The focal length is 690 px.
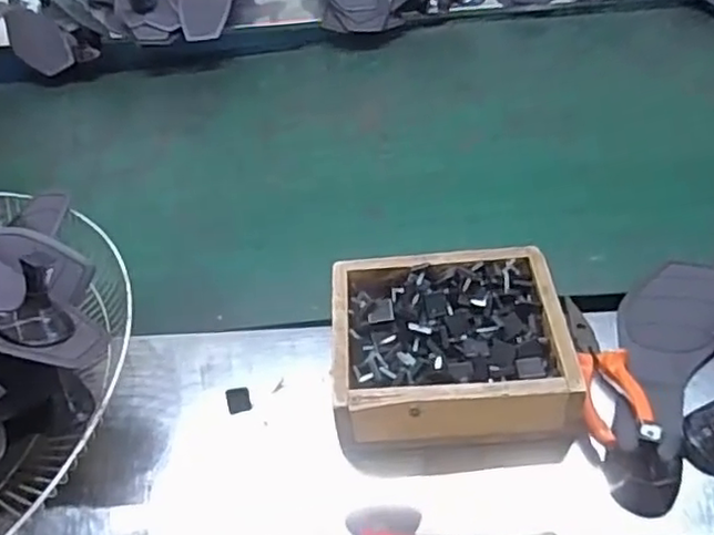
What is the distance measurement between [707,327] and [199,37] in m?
0.773

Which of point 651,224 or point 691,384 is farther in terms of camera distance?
point 651,224

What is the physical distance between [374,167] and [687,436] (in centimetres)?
44.5

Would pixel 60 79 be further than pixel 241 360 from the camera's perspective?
Yes

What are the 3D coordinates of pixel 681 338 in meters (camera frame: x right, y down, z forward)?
(0.267, 0.058, 0.577)

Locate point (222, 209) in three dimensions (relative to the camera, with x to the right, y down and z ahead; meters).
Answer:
(-0.154, -0.066, 0.781)

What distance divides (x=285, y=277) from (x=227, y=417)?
193mm

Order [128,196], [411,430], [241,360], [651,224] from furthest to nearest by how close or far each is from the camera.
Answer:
[128,196] > [651,224] > [241,360] > [411,430]

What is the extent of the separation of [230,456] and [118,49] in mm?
733

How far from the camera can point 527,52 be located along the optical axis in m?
0.936

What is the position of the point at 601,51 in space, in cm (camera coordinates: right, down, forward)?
(32.6, -28.9, 90.7)

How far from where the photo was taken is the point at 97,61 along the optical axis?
104.4 cm

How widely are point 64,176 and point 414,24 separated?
545 millimetres

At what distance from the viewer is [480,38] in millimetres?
982

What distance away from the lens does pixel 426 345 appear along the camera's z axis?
0.555m

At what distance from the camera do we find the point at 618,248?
685mm

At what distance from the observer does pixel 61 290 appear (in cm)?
55.3

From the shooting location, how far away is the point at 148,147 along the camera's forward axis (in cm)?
91.9

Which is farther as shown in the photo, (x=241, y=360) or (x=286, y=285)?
(x=286, y=285)

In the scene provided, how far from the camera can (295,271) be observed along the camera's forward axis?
72.8 cm

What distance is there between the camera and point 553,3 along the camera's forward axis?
1.001 m

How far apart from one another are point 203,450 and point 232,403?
41mm

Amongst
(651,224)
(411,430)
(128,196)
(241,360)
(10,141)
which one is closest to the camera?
(411,430)
